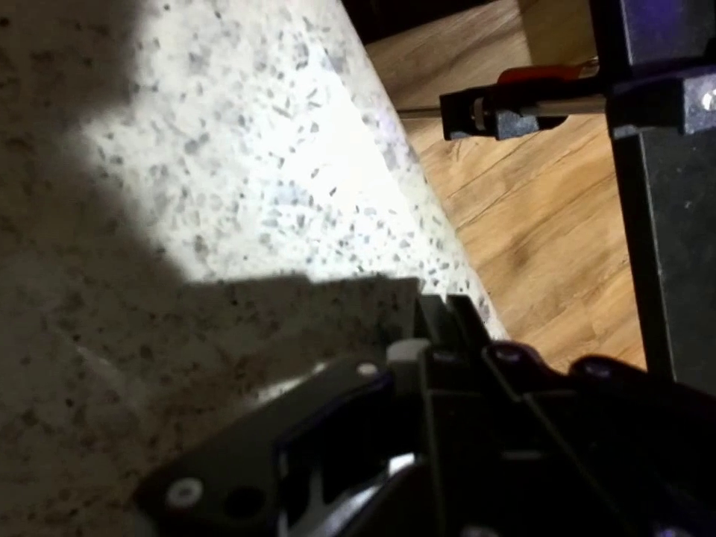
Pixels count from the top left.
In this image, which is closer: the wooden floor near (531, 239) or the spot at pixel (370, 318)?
spot at pixel (370, 318)

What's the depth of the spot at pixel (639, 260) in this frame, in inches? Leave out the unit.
9.3

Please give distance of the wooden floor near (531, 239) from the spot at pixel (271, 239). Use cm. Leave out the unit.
124.7

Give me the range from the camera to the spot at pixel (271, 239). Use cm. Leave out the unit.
16.2

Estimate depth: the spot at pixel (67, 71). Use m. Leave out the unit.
0.133

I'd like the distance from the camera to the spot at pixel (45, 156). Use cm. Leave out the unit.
13.6

